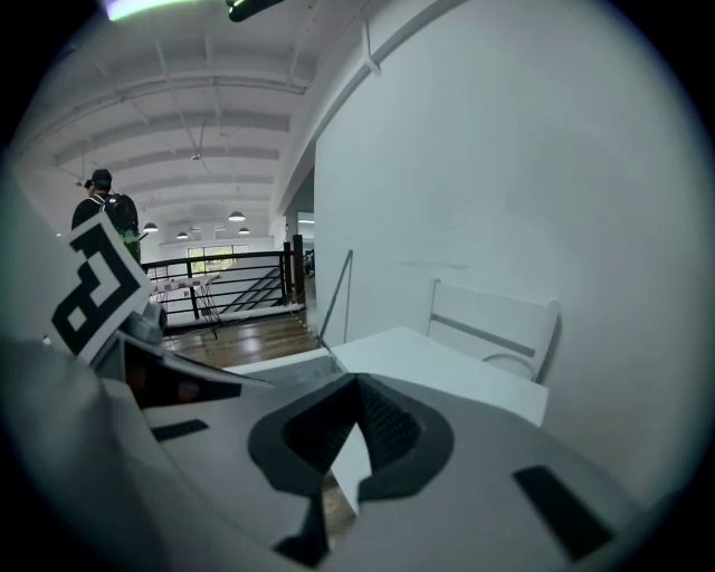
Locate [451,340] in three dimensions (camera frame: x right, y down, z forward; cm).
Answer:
(27.4, 15.6, 45.1)

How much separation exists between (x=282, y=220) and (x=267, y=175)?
4.646 feet

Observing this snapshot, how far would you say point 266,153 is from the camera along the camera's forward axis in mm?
3066

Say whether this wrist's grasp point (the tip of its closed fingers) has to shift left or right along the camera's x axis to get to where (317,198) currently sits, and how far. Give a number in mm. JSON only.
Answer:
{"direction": "left", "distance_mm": 360}

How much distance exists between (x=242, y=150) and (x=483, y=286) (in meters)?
4.891

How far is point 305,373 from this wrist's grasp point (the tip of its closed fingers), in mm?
338

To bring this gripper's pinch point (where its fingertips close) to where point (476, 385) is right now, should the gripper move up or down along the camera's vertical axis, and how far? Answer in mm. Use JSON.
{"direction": "down", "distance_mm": 138}

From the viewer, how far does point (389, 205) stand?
2.164 ft

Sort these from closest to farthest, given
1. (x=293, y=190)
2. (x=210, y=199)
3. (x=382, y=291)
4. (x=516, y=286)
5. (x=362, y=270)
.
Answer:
(x=516, y=286), (x=382, y=291), (x=362, y=270), (x=293, y=190), (x=210, y=199)

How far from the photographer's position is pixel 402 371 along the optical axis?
1.085ft

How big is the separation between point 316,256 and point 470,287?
1.334 metres

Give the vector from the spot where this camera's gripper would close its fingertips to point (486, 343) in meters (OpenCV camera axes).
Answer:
(0.332, 0.090, 0.253)

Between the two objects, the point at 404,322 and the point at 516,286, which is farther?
the point at 404,322

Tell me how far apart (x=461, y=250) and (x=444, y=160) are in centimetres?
29.6

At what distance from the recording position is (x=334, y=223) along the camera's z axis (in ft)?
3.714

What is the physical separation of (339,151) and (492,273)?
1197 millimetres

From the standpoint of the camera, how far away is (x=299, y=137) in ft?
5.403

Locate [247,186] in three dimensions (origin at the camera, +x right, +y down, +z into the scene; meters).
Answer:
(-3.314, -3.020, 4.050)

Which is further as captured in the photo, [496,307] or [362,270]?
[362,270]

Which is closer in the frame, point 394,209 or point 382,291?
point 394,209

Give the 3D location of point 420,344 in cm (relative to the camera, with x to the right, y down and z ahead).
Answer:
(17.0, 15.8, 43.8)

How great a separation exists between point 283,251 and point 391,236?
224.7cm

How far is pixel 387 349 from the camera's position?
0.421m

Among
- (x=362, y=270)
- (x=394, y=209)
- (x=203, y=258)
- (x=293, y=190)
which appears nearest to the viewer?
(x=394, y=209)

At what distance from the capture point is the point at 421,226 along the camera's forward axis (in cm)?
54.1

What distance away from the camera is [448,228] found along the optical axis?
459mm

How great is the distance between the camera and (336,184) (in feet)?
3.436
